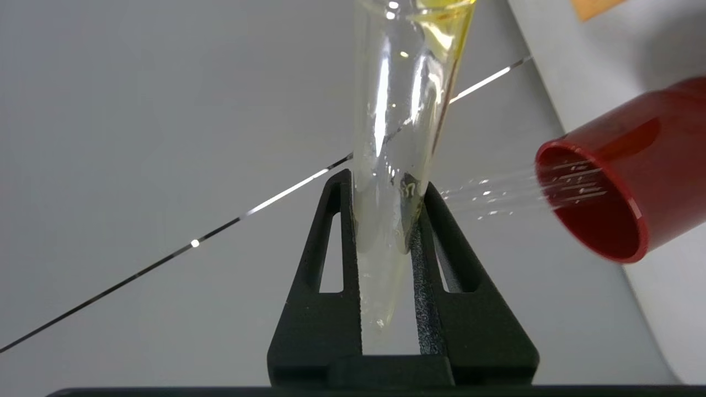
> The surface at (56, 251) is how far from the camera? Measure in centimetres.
36 cm
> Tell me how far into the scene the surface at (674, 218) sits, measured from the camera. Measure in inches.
7 in
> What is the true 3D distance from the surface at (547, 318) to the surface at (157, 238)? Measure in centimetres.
42 cm
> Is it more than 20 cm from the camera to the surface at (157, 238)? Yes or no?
Yes
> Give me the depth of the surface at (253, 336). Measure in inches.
15 in
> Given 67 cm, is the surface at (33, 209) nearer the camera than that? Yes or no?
Yes
